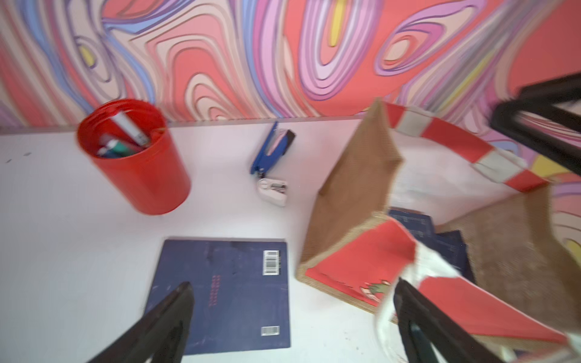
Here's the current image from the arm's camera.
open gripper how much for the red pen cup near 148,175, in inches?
~3.9 inches.
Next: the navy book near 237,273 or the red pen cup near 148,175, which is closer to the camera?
The red pen cup.
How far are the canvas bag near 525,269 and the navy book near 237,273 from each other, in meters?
~0.391 meters.
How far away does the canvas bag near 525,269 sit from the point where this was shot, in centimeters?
~25.0 centimeters.
